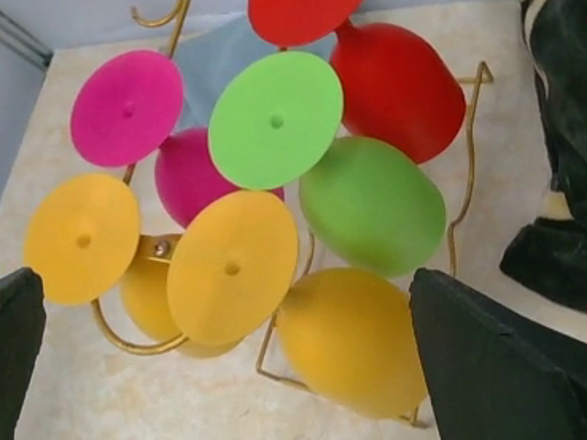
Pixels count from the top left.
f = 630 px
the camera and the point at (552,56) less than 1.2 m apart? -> yes
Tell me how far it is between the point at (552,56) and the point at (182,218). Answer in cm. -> 31.8 cm
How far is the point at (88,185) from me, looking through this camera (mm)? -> 339 mm
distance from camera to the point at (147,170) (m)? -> 0.807 m
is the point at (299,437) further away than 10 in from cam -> yes
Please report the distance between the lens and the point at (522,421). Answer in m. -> 0.097 m
